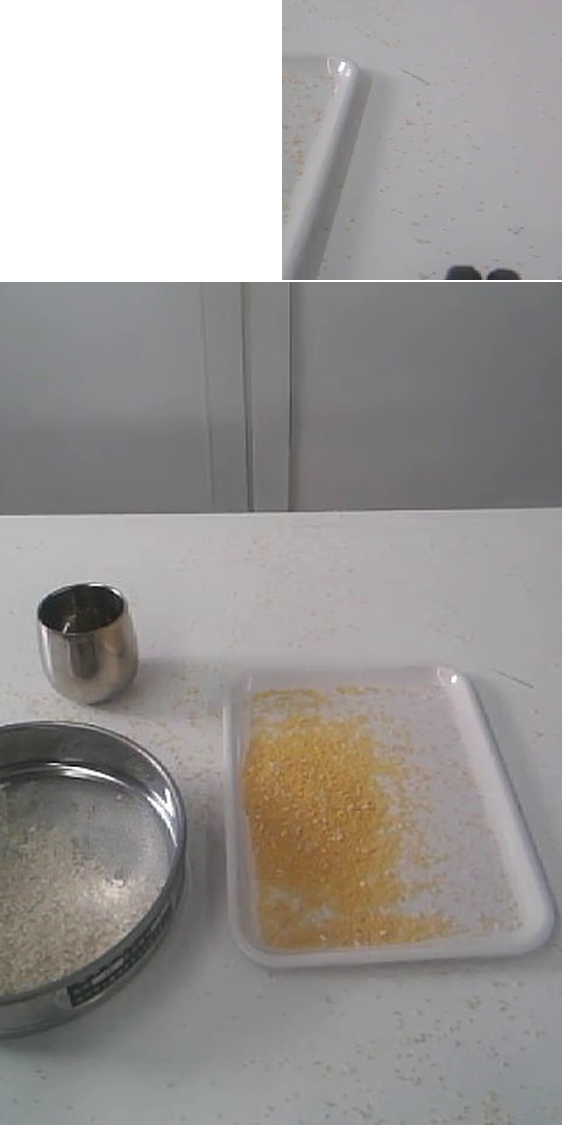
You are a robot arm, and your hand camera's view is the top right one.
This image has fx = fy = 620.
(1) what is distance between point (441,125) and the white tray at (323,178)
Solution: around 9 centimetres
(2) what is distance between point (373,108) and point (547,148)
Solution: around 13 centimetres
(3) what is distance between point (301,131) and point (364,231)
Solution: around 11 centimetres
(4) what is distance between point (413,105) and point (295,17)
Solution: around 18 centimetres
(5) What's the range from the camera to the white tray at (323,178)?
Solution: around 39 centimetres
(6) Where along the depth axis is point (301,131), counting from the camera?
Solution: around 43 centimetres
